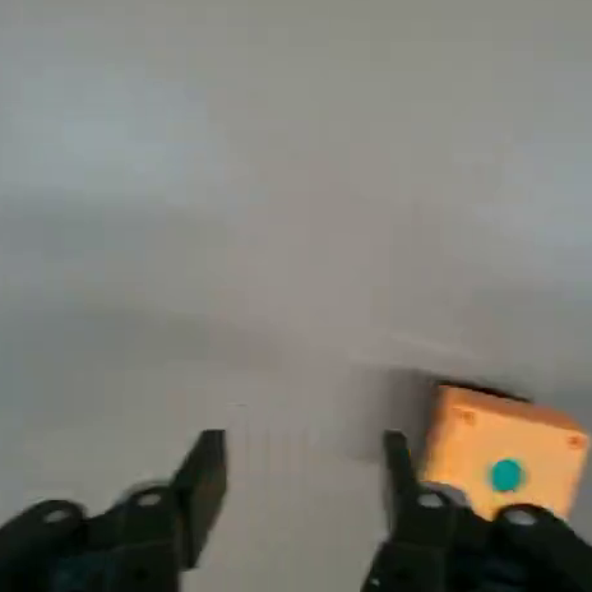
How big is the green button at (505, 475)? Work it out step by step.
Physical span ≈ 2.1 cm
Endpoints: (490, 475), (523, 475)
Span in pixels = 523 - 490 = 33 px
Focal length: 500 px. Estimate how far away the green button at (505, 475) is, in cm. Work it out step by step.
Depth = focal length * physical span / span in pixels = 500 * 2.1 / 33 = 31.8 cm
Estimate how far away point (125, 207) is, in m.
0.363
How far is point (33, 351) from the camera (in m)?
0.384
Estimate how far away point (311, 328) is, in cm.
36.6
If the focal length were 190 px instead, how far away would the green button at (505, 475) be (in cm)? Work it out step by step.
Depth = focal length * physical span / span in pixels = 190 * 2.1 / 33 = 12.1 cm
